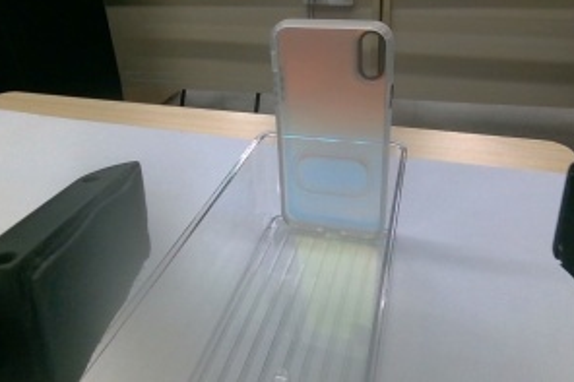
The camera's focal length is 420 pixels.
(1) is the phone case over 1.2 inches wide
Solution: Yes
(2) Depth reading at the phone case? No need to be exact.
Solution: Around 10 inches.
